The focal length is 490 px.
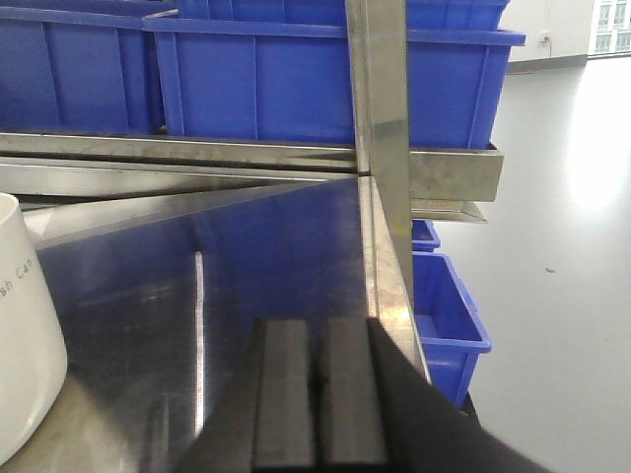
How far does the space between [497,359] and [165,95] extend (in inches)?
51.56

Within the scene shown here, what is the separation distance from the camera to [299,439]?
0.08m

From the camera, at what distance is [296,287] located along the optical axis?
0.38m

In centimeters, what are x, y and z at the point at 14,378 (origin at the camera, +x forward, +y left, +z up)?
(24.8, 15.2, -7.8)

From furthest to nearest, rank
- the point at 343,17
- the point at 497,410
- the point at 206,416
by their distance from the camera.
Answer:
the point at 497,410
the point at 343,17
the point at 206,416

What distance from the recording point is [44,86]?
68.7cm

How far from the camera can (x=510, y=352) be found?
1.54 meters

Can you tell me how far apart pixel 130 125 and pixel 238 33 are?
230mm

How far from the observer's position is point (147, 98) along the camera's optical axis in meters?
0.70

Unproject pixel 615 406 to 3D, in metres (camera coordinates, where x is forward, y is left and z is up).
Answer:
(1.313, -0.793, -0.488)

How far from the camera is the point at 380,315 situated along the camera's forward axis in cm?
34.1

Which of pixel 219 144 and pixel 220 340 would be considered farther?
pixel 219 144

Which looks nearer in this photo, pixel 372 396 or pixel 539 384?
pixel 372 396

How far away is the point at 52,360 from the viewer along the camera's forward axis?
0.28 meters

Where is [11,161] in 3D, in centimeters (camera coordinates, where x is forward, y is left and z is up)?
(60.6, 37.5, 7.6)

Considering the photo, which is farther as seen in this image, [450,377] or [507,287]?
[507,287]

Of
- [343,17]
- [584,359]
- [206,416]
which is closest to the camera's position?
[206,416]

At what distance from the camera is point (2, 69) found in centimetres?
67.6

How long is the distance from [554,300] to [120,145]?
1.63 meters

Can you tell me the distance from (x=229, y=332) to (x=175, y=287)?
8.4 cm

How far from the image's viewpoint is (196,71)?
622mm

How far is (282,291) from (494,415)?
115.7cm

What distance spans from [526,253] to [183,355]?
6.523ft
